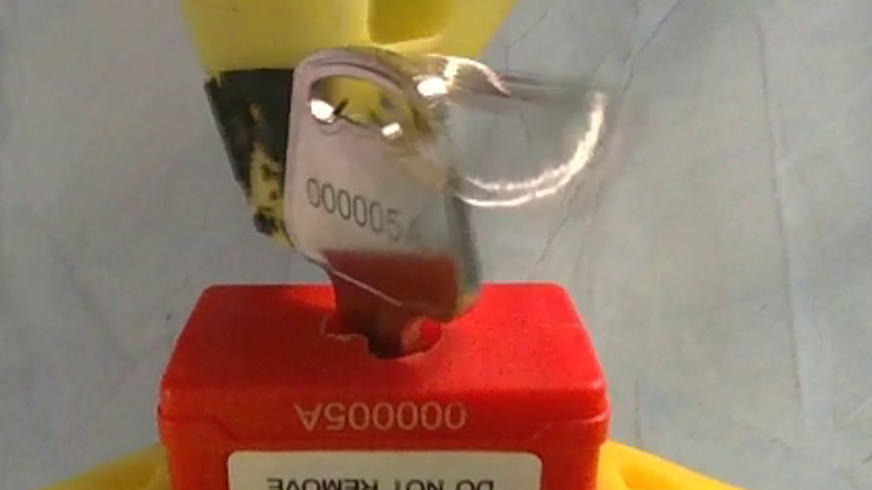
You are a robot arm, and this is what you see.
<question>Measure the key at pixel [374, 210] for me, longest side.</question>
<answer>27 millimetres</answer>
